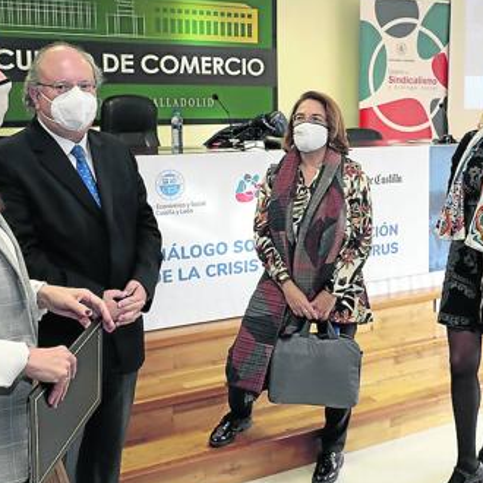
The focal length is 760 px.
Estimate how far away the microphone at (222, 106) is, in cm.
668.2
